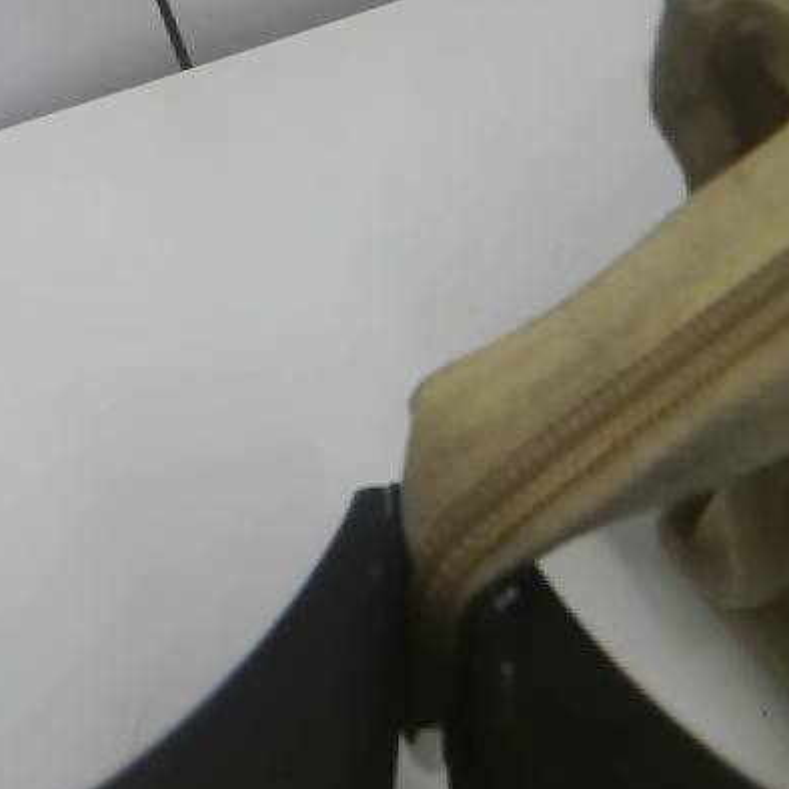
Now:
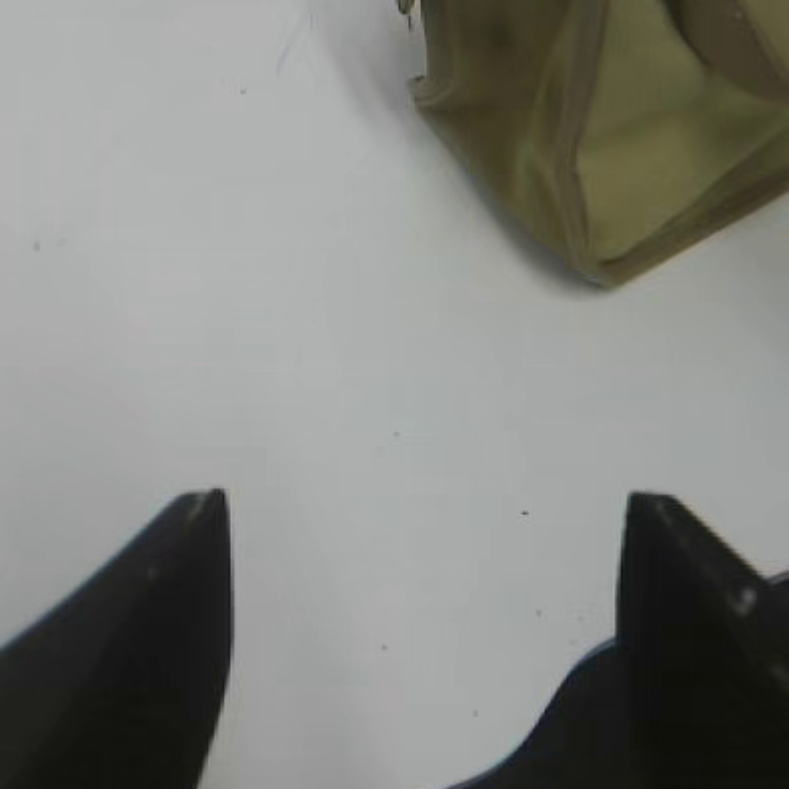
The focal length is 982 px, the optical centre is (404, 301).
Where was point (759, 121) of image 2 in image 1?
out of view
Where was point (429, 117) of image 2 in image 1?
[712, 601]
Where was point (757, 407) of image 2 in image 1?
out of view
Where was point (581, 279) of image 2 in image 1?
out of view
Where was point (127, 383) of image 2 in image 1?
out of view
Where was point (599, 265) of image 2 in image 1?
out of view
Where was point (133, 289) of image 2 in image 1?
out of view
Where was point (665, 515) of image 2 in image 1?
on the gripper
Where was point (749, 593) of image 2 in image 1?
on the gripper
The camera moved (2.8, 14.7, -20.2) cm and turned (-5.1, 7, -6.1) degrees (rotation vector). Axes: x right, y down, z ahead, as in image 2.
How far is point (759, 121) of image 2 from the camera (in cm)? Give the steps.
Same point in image 1: out of view, so can't triangulate
Depth by eye ≈ 41.1 cm
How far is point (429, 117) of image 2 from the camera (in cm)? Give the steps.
Same point in image 1: (712, 601)
Lens distortion: small
Without the rotation = (712, 601) rotated by (5.1, -7, 6.1) degrees = (552, 524)
Parallax in y = 524 − 117 = 407 px
Pixels from centre = 524 − 301 = 223 px
Depth = (focal length × move down − pixels from centre × move ahead) / parallax = (982 × 14.7 − 223 × (-20.2)) / 407 = (14435.4 − (-4504.6)) / 407 = 18940 / 407 = 46.5 cm
